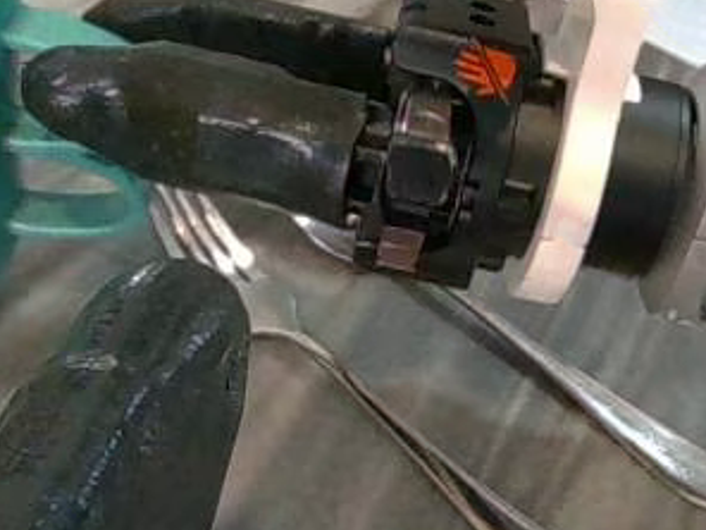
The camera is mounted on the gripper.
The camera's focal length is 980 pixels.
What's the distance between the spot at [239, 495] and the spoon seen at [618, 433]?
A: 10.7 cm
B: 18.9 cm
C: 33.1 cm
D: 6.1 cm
A
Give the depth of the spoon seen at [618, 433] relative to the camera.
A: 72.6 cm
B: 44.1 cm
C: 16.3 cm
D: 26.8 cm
D
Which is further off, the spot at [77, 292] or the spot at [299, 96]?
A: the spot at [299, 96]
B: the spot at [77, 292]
B
